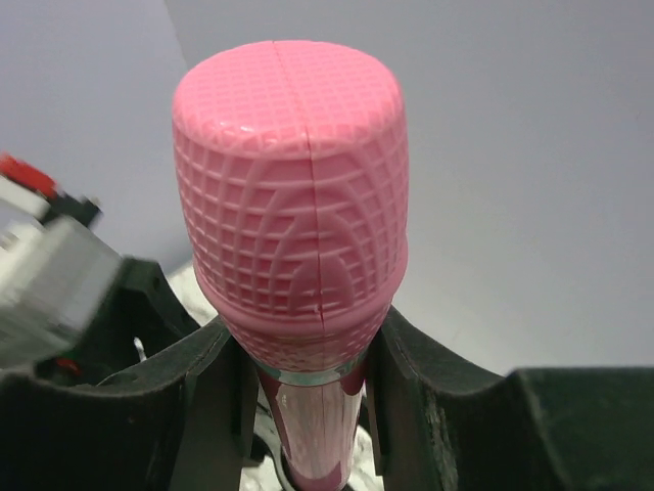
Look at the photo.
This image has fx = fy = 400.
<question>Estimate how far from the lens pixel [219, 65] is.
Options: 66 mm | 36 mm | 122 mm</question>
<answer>66 mm</answer>
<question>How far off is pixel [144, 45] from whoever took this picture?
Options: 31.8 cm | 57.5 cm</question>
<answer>57.5 cm</answer>
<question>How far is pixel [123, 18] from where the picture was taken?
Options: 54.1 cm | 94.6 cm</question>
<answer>54.1 cm</answer>
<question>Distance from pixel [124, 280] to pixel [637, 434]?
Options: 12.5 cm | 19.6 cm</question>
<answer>19.6 cm</answer>
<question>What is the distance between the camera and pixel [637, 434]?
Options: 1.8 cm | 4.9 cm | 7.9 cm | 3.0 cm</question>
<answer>3.0 cm</answer>
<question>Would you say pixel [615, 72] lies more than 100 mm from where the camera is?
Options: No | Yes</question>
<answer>Yes</answer>
